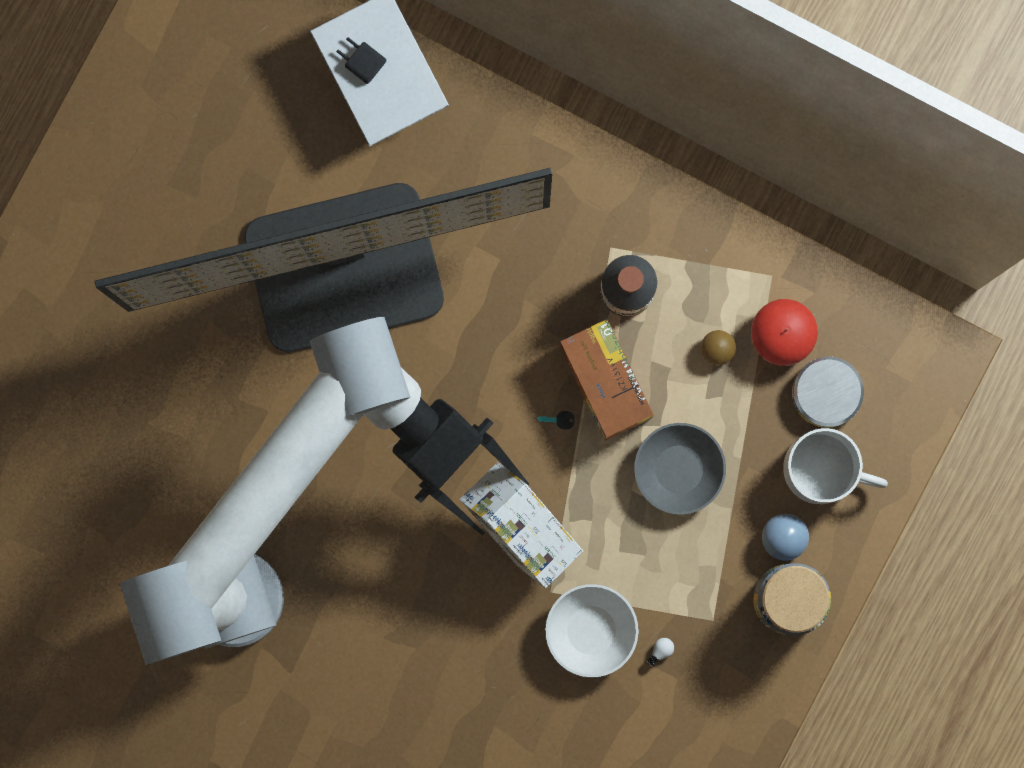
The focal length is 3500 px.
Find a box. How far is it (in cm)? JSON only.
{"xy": [606, 379], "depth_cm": 419.0}
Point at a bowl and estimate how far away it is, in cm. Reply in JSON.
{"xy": [592, 630], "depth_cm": 424.2}
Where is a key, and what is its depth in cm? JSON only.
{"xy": [560, 419], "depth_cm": 425.9}
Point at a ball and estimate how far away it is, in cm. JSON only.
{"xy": [718, 347], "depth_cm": 422.4}
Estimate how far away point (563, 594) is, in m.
4.209
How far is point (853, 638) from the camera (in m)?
5.127
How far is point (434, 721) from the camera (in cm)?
424.0
